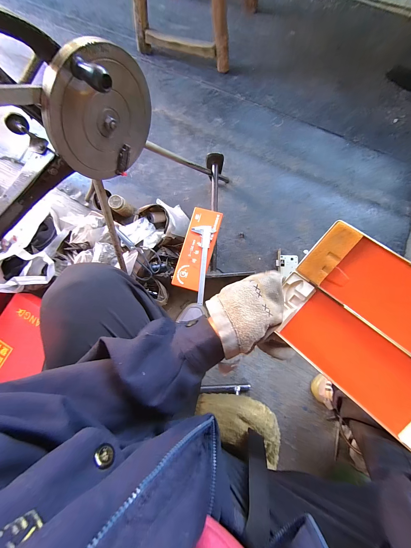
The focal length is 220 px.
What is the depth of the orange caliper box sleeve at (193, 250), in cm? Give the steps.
Edges: (209, 210), (185, 289)
True size ~ 24.3 cm
Size in pixels = sqrt((209 - 185)**2 + (289 - 210)**2) = 83 px
Distance = focal length * true size / size in pixels = 220 * 24.3 / 83 = 64.4 cm
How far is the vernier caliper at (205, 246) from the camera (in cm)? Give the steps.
Edges: (211, 226), (198, 306)
True size ~ 23.2 cm
Size in pixels = sqrt((211 - 198)**2 + (306 - 226)**2) = 81 px
Distance = focal length * true size / size in pixels = 220 * 23.2 / 81 = 63.0 cm
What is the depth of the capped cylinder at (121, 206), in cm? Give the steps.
Edges: (109, 196), (131, 216)
True size ~ 10.0 cm
Size in pixels = sqrt((131 - 109)**2 + (216 - 196)**2) = 30 px
Distance = focal length * true size / size in pixels = 220 * 10.0 / 30 = 73.3 cm
